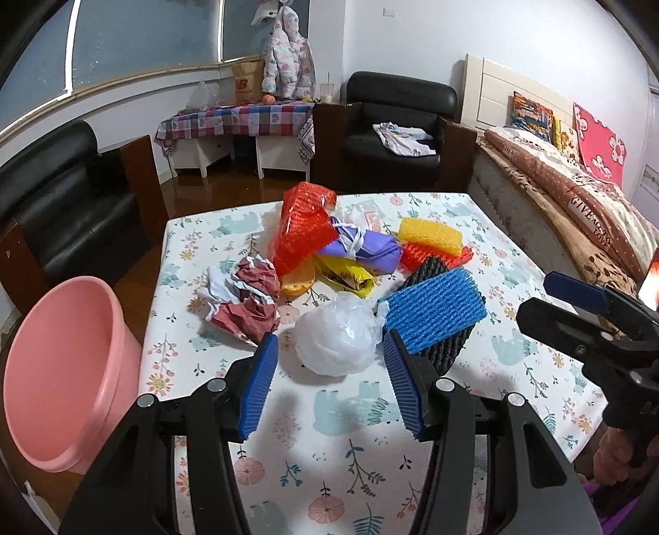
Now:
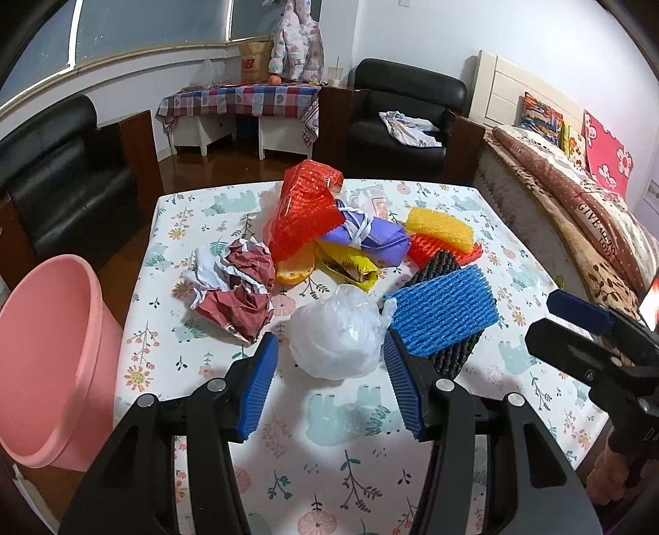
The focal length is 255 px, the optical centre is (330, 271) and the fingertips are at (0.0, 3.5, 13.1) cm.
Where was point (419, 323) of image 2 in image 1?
[411, 322]
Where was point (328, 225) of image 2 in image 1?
[325, 240]
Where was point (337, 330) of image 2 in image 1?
[336, 330]
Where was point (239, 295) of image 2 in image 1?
[249, 306]
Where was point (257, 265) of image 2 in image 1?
[263, 279]
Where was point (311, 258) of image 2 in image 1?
[311, 271]
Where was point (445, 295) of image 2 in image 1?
[433, 295]
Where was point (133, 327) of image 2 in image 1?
[153, 339]
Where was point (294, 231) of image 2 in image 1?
[294, 247]
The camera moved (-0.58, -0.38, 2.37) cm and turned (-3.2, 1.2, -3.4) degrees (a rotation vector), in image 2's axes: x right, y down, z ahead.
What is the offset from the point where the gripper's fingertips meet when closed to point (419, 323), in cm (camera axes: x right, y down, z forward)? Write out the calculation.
Same point in image 1: (411, 322)
Lens distortion: too large to triangulate
Depth: about 17.0 cm
Right of the camera: about 6.3 cm
Down from the camera: about 3.7 cm
Offset = (right, down, depth) - fingertips = (6.3, 3.7, 17.0) - (0.0, 3.5, 13.1) = (6.3, 0.2, 3.9) cm
Between the fingers? no
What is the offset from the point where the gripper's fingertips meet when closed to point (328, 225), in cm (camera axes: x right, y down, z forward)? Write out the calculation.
Same point in image 1: (325, 240)
Lens distortion: small
With the camera's turn undone = (325, 240) rotated by (3.2, -1.2, 3.4) degrees = (322, 225)
Disparity in x = 322 - 328 = -6 px, too small to triangulate
Depth: about 18.6 cm
Right of the camera = (x - centre x) * depth / focal length = (328 - 330) * 18.6 / 255 = -0.1 cm
Down from the camera = (y - centre y) * depth / focal length = (225 - 271) * 18.6 / 255 = -3.4 cm
Offset = (right, down, depth) - fingertips = (-0.1, -3.4, 18.6) - (0.0, 3.5, 13.1) = (-0.1, -6.9, 5.5) cm
Between the fingers? no
